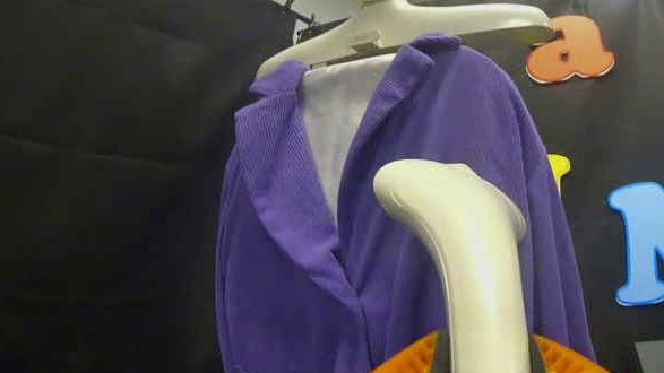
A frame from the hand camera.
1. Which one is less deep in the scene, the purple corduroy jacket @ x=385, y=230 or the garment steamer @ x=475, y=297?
the garment steamer
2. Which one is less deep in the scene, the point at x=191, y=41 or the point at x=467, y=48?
the point at x=467, y=48
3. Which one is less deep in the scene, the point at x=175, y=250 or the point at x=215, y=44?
the point at x=175, y=250
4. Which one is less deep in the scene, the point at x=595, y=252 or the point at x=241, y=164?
the point at x=241, y=164
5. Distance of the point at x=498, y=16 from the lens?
314 mm
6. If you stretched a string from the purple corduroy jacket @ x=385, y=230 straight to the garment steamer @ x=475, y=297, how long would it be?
170 mm
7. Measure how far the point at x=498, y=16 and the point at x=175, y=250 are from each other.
865 mm
